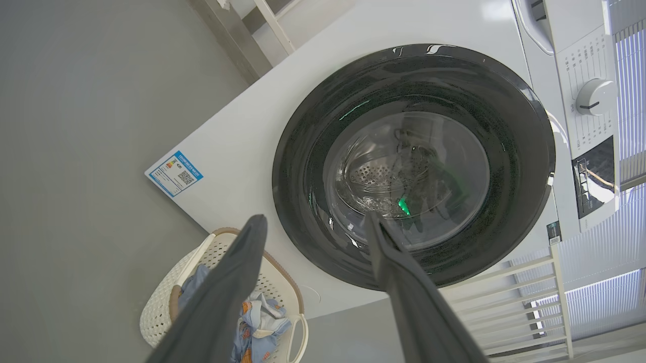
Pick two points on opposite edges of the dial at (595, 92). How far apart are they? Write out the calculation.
Real size ≈ 5.4 cm
Opposite edges: (594, 115), (597, 78)
Size in the image = √((597 - 594)² + (115 - 78)²) = 37 px
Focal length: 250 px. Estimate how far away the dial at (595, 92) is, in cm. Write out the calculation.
Depth = focal length · real size / size in the image = 250 · 5.4 / 37 = 36.5 cm
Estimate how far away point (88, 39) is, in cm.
52.4
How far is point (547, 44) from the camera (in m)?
0.323
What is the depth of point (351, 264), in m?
0.521
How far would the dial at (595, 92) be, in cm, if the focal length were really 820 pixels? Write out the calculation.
Depth = focal length · real size / size in the image = 820 · 5.4 / 37 = 119.7 cm
